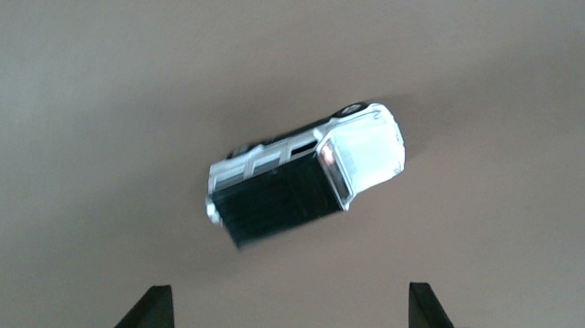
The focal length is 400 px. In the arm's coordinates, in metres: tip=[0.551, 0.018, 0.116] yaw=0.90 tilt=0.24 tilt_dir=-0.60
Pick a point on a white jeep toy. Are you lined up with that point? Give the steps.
White jeep toy: pixel (306, 174)
Where the gripper would land: (298, 200)
Offset right in the image ≈ 0.006 m
Offset up in the image ≈ 0.017 m
Image right, in the arm's axes = (cos(yaw), sin(yaw)) = (cos(0.90), sin(0.90)) = (0.622, 0.783)
Image up, in the arm's axes = (-sin(yaw), cos(yaw)) = (-0.783, 0.622)
Move = offset right · image right + offset up · image up = 0.006 · (0.622, 0.783) + 0.017 · (-0.783, 0.622) = (-0.010, 0.015) m
Goal = tip + move = (0.551, 0.018) + (-0.010, 0.015) = (0.541, 0.033) m
Distance to move = √((-0.010)² + 0.015²) = 0.018 m
Lined up (within 0.02 m)? 0.018 < 0.02, so yes
